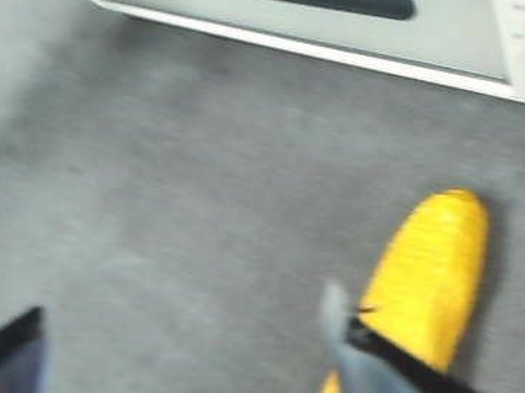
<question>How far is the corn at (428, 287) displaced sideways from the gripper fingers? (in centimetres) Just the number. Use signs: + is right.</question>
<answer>10</answer>
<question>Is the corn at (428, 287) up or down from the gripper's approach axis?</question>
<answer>down</answer>
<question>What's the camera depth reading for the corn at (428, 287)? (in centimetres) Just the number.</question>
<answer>27</answer>
